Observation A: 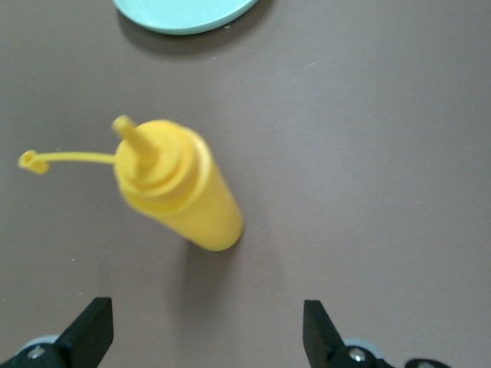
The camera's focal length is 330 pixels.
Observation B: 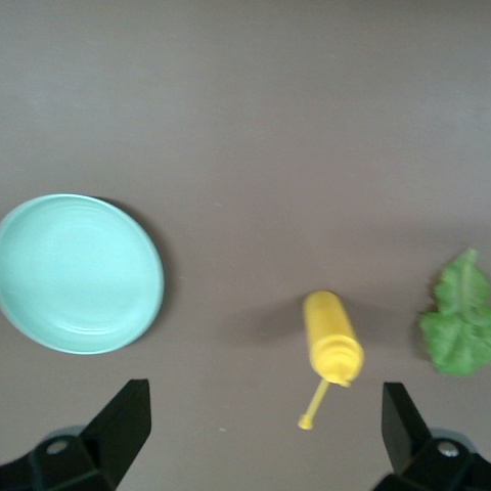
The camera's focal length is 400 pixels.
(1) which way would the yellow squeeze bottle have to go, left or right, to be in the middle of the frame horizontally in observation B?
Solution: left
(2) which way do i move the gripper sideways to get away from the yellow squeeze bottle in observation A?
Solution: right
